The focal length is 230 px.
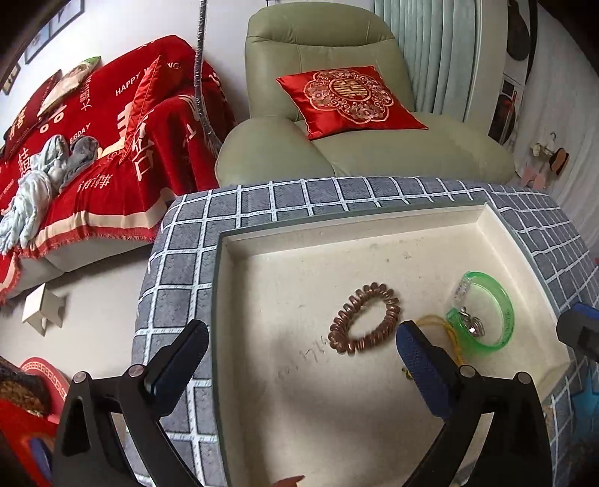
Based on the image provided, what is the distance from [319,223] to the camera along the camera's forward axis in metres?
0.190

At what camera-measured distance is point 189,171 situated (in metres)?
0.586

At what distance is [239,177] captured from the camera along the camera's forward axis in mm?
423

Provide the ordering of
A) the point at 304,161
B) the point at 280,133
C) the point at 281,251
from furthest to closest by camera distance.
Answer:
the point at 280,133 > the point at 304,161 > the point at 281,251

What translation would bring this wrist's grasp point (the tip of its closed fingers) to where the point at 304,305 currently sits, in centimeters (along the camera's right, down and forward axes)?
(0.2, 0.3, 4.1)

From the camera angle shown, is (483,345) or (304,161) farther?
(304,161)

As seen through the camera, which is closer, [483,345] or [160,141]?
[483,345]

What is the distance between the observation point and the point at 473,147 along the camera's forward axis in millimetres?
550

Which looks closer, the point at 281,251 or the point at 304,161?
the point at 281,251

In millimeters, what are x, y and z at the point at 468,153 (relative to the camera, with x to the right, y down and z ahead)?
(518, -321, 531)

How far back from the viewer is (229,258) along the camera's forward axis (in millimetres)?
187

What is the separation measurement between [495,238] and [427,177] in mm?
132

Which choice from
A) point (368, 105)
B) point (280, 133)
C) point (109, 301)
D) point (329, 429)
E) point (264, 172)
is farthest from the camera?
point (109, 301)

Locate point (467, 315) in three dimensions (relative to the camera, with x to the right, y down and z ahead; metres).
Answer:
(0.133, 0.047, 0.147)

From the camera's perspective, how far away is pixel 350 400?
0.126m

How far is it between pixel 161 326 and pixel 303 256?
0.449 feet

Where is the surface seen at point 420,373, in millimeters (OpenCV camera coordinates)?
(49, 48, 77)

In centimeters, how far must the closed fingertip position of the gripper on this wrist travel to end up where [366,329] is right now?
5.6

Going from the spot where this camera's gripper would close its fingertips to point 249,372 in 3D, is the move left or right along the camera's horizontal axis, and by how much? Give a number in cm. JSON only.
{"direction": "left", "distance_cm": 3.5}

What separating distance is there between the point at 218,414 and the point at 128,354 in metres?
0.891

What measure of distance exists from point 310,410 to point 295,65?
1.050 m

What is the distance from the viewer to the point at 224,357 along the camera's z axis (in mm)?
132

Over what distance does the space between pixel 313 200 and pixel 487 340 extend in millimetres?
229

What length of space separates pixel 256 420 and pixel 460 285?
0.197m

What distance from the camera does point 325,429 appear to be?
0.376ft

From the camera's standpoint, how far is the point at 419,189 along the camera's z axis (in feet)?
0.873

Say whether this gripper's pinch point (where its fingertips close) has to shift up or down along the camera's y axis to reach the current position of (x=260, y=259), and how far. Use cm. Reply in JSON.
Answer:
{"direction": "up", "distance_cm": 3.2}
